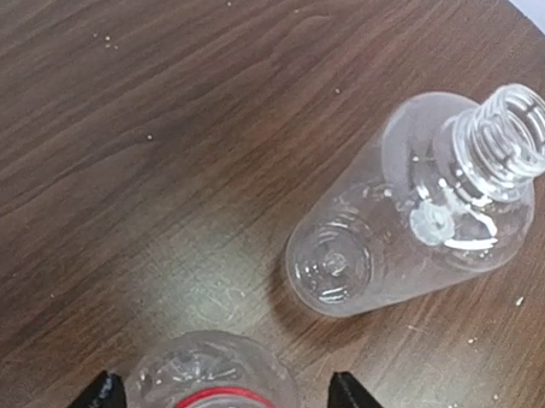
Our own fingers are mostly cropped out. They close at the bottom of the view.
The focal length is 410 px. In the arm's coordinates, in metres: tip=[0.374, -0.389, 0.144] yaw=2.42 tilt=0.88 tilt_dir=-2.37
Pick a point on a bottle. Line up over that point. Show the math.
Bottle: at (430, 210)
Spot straight below the gripper: (203, 378)
Offset right in the image ≈ 0.061 m
Offset up in the image ≈ 0.049 m
Image right, in the arm's axes = (cos(yaw), sin(yaw)) = (cos(2.42), sin(2.42)) = (-0.751, 0.661)
Image up, in the arm's axes = (-sin(yaw), cos(yaw)) = (-0.661, -0.751)
Move = offset right · image right + offset up · image up = 0.061 · (-0.751, 0.661) + 0.049 · (-0.661, -0.751) = (-0.078, 0.004) m
New position = tip + move = (0.374, -0.389) + (-0.078, 0.004) = (0.296, -0.385) m
Distance to move = √((-0.078)² + 0.004²) = 0.078 m
Lined up to begin with (within 0.02 m)? 0.078 ≥ 0.02, so no
